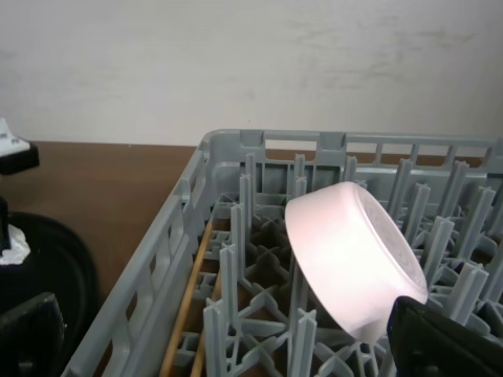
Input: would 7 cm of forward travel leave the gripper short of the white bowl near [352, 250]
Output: Yes
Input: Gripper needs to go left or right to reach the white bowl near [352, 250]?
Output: Hmm, right.
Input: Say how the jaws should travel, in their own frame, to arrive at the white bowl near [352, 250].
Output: Move the gripper 8.2 cm right, 5.3 cm down and 10.6 cm forward.
